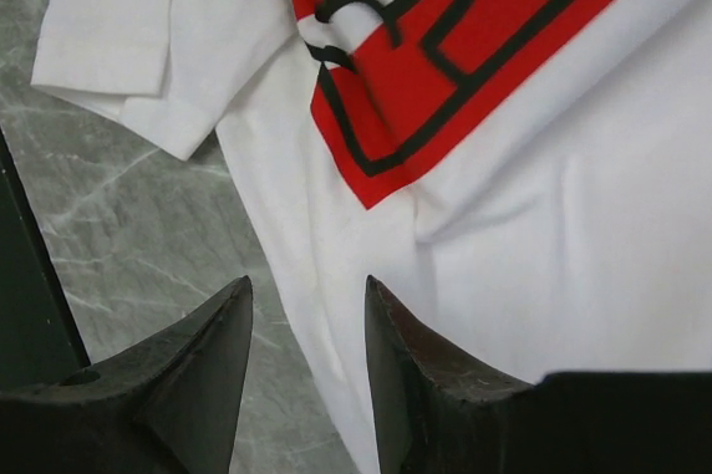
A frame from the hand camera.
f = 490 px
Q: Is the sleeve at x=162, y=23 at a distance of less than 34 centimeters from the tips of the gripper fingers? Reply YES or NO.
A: YES
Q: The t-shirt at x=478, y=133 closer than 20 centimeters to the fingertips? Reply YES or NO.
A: YES
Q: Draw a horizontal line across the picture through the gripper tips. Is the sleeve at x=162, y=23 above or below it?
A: above
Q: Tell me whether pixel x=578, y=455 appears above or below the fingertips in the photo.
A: below
